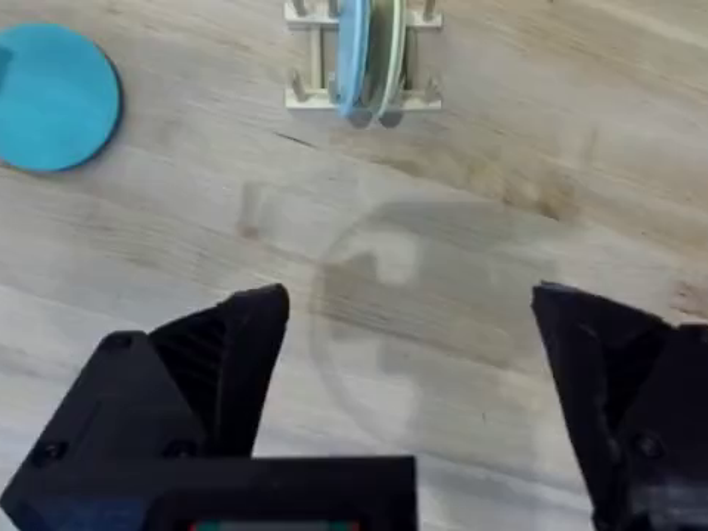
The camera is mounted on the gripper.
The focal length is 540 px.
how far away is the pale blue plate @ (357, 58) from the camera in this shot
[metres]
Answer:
Looks like 0.342 m.
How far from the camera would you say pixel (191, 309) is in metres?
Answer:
I'd say 0.458 m.
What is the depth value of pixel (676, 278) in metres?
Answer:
Roughly 0.449 m from the viewpoint.
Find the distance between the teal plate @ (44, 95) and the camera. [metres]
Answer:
The camera is 0.449 m from the teal plate @ (44, 95).
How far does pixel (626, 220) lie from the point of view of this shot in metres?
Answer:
Depth: 0.448 m.
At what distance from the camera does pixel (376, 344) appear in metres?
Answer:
That's 0.457 m.
